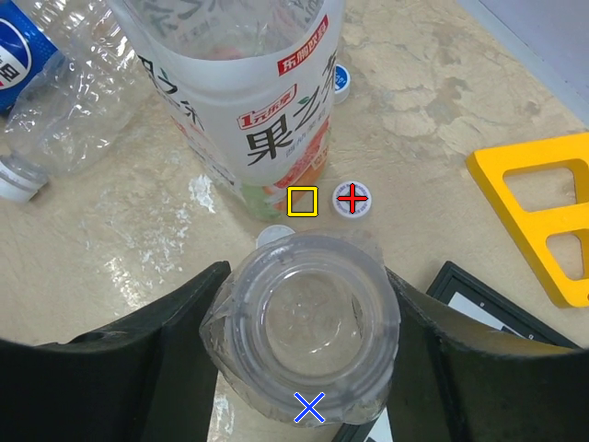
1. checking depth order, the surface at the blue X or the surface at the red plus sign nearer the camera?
The surface at the blue X
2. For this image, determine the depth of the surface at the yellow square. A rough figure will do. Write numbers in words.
Twenty-eight centimetres
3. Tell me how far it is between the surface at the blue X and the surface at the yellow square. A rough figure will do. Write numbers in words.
Eighteen centimetres
